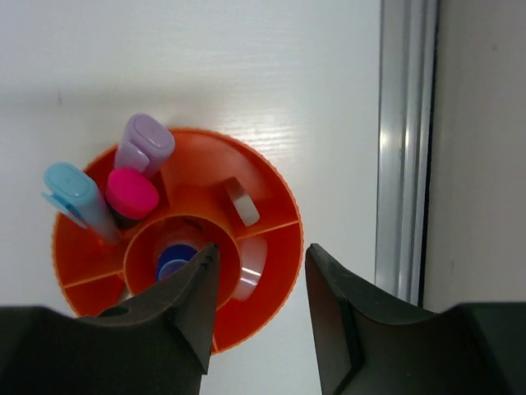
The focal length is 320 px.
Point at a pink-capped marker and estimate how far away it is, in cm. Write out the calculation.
Location: (132, 197)
Edge pixels: (107, 178), (146, 216)
Apparent span = √((146 − 107)² + (216 − 178)²) = 54 px
Physical span ≈ 2.7 cm
Distance from the camera = focal length × physical span ÷ apparent span = 320 × 2.7 ÷ 54 = 16.0 cm
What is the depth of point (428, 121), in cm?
34.9
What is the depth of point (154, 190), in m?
0.161
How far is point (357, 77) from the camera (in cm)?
29.2
